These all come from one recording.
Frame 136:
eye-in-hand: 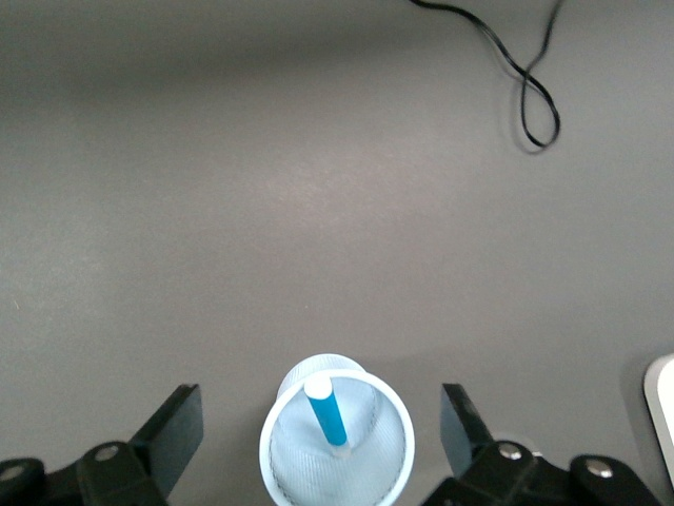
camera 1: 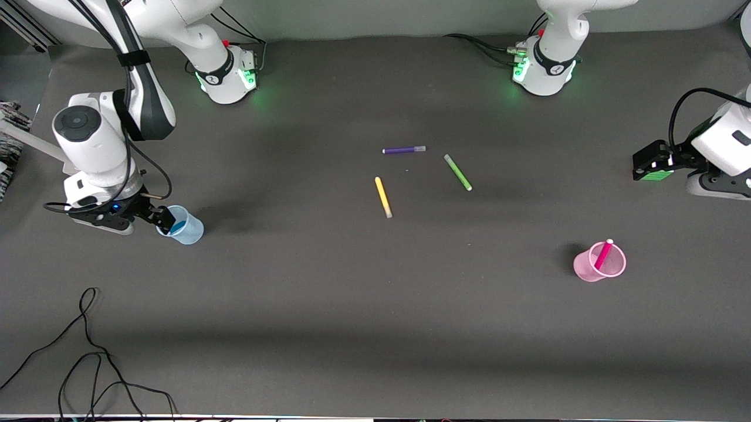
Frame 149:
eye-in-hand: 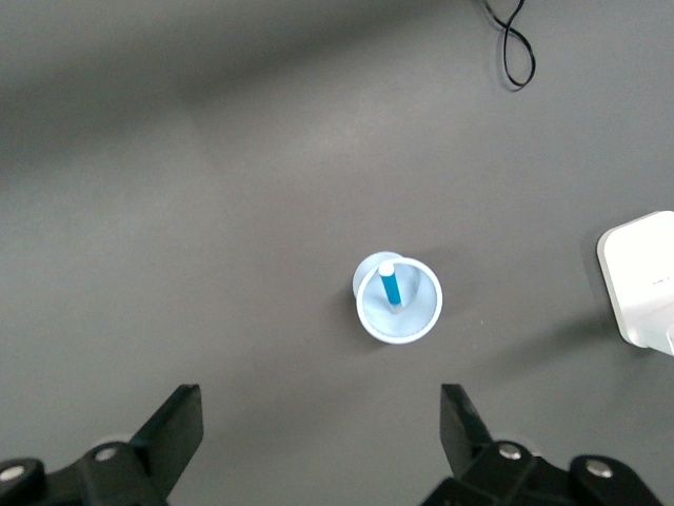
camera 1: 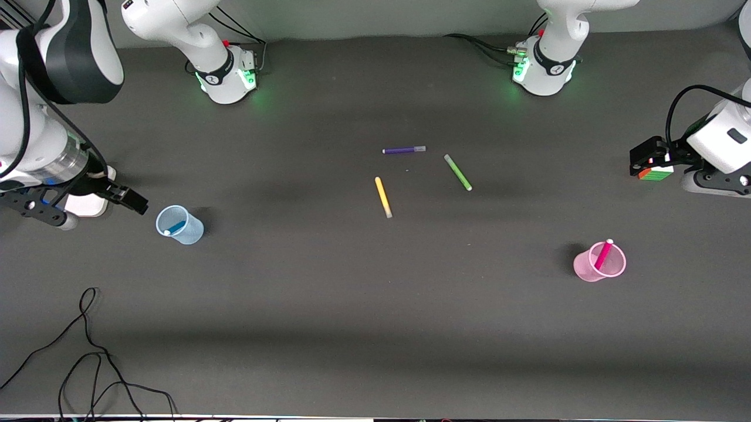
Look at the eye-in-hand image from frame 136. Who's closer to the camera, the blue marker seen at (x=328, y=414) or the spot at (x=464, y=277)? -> the blue marker seen at (x=328, y=414)
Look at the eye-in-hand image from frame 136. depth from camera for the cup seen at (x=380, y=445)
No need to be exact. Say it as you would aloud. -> two hundred eighty-six millimetres
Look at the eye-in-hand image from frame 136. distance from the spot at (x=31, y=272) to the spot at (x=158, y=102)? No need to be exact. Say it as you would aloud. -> one hundred sixty-seven millimetres
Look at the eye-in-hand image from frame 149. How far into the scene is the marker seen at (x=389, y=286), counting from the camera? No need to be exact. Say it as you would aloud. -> four hundred thirty-three millimetres
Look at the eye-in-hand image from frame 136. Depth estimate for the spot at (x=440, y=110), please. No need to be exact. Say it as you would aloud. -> three hundred seventy-one millimetres
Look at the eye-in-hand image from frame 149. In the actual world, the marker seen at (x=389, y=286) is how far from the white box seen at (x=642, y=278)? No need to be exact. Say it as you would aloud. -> three hundred sixty-two millimetres
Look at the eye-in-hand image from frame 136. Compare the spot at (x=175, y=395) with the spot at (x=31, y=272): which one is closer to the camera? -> the spot at (x=175, y=395)
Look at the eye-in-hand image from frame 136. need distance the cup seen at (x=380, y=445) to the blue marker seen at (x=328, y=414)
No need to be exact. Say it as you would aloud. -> seventy-one millimetres
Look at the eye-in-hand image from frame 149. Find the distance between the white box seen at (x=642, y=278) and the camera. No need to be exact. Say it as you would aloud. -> five hundred thirty-three millimetres
